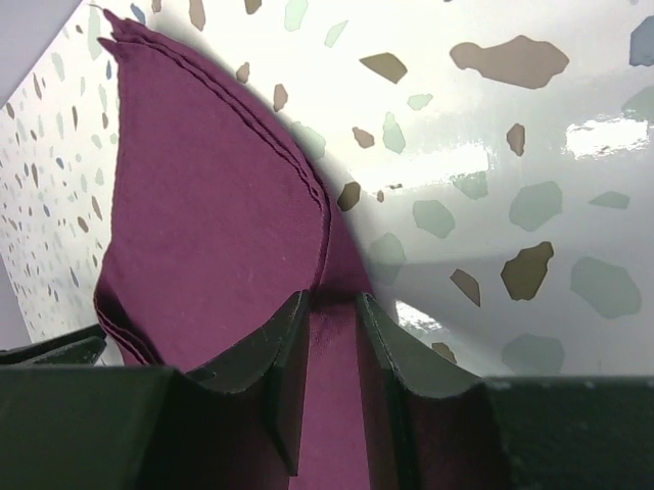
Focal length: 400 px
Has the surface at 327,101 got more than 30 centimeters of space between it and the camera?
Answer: No.
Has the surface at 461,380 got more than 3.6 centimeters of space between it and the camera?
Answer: Yes.
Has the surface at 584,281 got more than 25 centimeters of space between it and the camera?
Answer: No.
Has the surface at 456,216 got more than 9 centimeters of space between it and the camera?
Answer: Yes.
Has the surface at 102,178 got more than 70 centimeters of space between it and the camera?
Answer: No.
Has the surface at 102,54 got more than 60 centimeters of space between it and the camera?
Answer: No.
